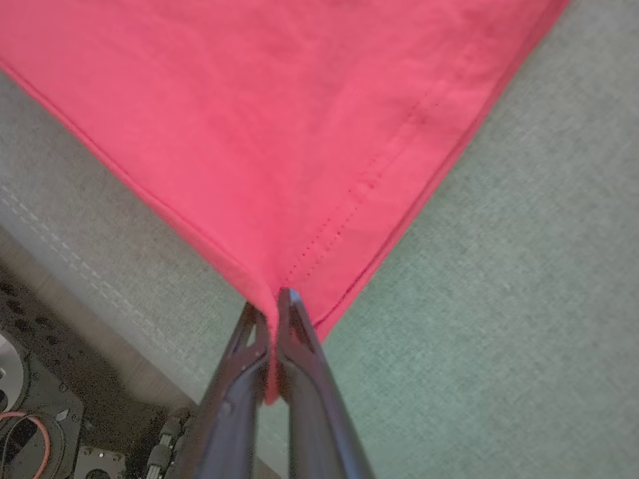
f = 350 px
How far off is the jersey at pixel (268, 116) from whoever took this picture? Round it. 14 cm
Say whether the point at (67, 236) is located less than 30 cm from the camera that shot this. yes
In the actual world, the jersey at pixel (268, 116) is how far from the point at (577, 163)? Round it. 12 cm
